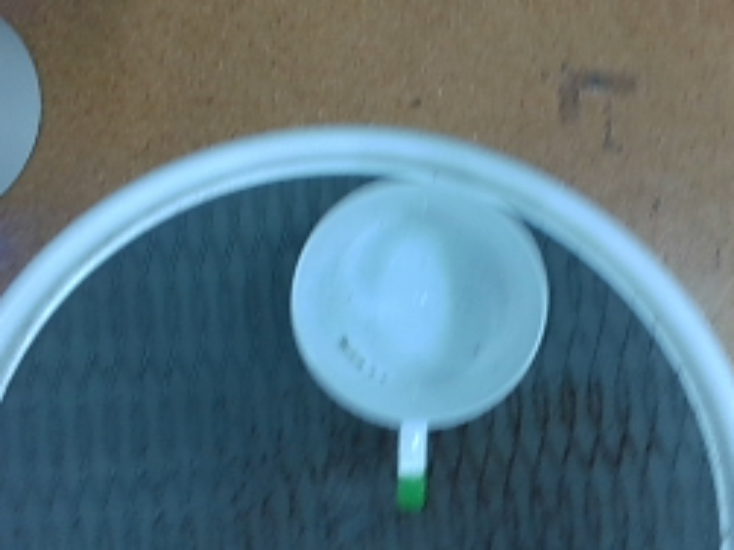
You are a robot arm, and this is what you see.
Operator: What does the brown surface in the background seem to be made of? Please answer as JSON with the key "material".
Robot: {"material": "wood or wood-like board"}
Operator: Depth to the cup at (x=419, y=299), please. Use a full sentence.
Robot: The cup at (x=419, y=299) appears at a camera distance of 0.321m.
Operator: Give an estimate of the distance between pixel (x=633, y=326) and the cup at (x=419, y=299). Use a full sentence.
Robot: Pixel (x=633, y=326) and the cup at (x=419, y=299) sit about 0.081m from each other.
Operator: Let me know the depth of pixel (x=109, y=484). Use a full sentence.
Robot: The estimated depth of pixel (x=109, y=484) from the camera is 0.335m.
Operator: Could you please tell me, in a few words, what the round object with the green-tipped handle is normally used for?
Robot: Holding drinks
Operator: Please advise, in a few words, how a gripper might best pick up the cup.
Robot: Grasp the rim or handle gently
